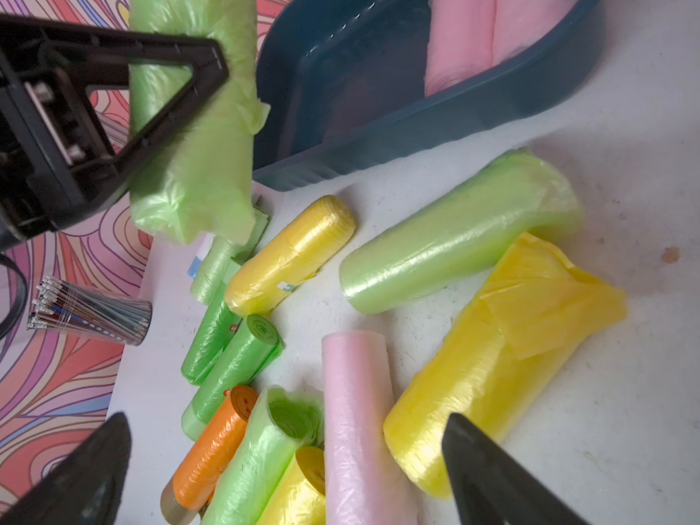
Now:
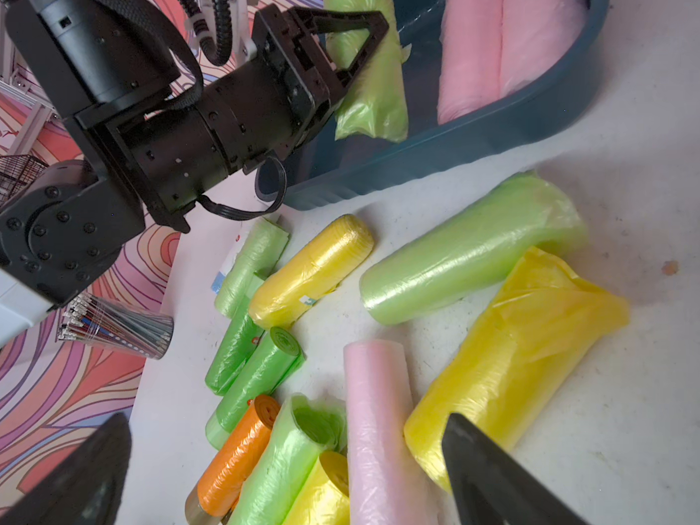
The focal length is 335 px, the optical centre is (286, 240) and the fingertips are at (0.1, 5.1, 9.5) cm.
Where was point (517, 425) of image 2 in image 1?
[503, 423]
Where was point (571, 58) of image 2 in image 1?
[572, 21]
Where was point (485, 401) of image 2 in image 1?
[469, 400]
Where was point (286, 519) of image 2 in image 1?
[261, 517]
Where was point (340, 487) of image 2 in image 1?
[316, 485]
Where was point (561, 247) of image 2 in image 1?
[554, 232]
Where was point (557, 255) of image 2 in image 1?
[551, 242]
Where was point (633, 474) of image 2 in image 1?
[623, 475]
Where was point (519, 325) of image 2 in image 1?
[508, 319]
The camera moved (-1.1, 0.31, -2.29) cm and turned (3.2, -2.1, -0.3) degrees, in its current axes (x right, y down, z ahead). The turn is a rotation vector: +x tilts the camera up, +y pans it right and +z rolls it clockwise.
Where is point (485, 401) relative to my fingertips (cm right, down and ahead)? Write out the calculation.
Match in image 1: (469, 400)
Lens distortion: small
Corrected for the turn = (469, 400) rotated by (-3.2, 2.1, 0.3) degrees = (490, 428)
Parallax in y = 428 - 401 = 27 px
Pixels from centre = 428 - 240 = 188 px
Depth = (focal length * move down - pixels from centre * move ahead) / parallax = (335 * 0.31 - 188 * (-2.29)) / 27 = (103.85 - (-430.52)) / 27 = 534.37 / 27 = 19.8 cm
Right of the camera ≈ 11.8 cm
Down from the camera ≈ 8.9 cm
From the fingertips = (right, down, depth) - fingertips = (11.8, 8.9, 19.8) - (0.1, 5.1, 9.5) = (11.7, 3.8, 10.3) cm
Is that point where the fingertips would close? no
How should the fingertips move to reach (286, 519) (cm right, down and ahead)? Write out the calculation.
Match in image 1: (261, 517)
Lens distortion: small
Corrected for the turn = (261, 517) rotated by (-3.2, 2.1, 0.3) degrees = (271, 549)
Parallax in y = 549 - 519 = 30 px
Pixels from centre = 549 - 240 = 309 px
Depth = (focal length * move down - pixels from centre * move ahead) / parallax = (335 * 0.31 - 309 * (-2.29)) / 30 = (103.85 - (-707.61)) / 30 = 811.46 / 30 = 27.0 cm
Right of the camera ≈ 0.1 cm
Down from the camera ≈ 21.0 cm
From the fingertips = (right, down, depth) - fingertips = (0.1, 21.0, 27.0) - (0.1, 5.1, 9.5) = (0.0, 15.9, 17.5) cm
Is that point where the fingertips would close? no
